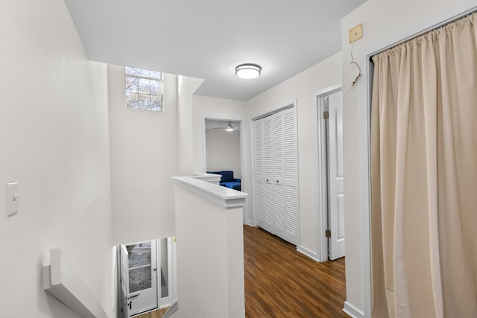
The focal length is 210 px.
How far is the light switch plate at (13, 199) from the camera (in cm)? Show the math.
Opposite edges: (12, 181), (12, 215)
Real size ≈ 12.5 cm
Apparent size = 215 - 181 = 34 px
Depth = focal length × real size / apparent size = 210 × 12.5 / 34 = 77.2 cm
